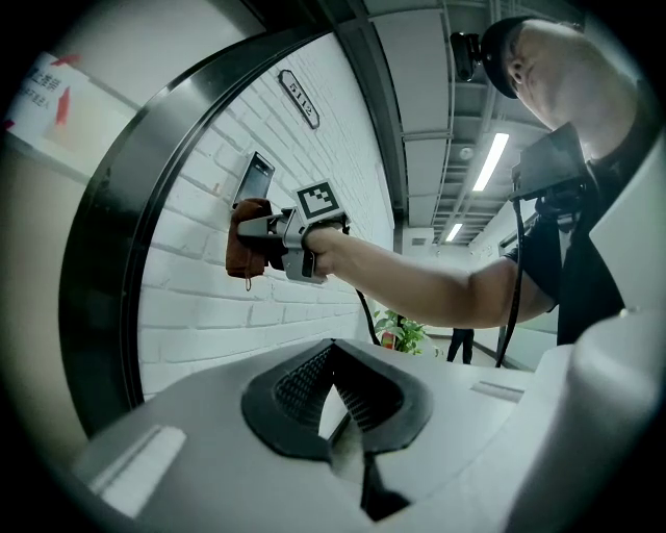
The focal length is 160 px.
The Euclidean distance from the cloth at column 245, row 240 to the keypad at column 254, row 178 measures 160 mm.
When the cloth at column 245, row 240 and the keypad at column 254, row 178 are compared by camera distance, the farther is the keypad.
In the comparison between pixel column 363, row 270 and pixel column 223, row 307, the closer to the camera is pixel column 363, row 270.
